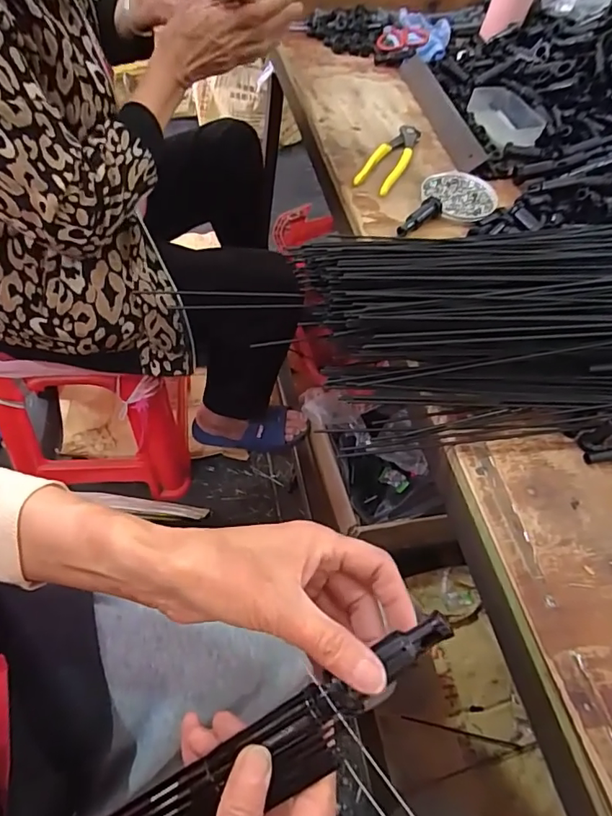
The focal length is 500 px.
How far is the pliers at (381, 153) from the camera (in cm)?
67.8
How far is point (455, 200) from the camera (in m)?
0.62
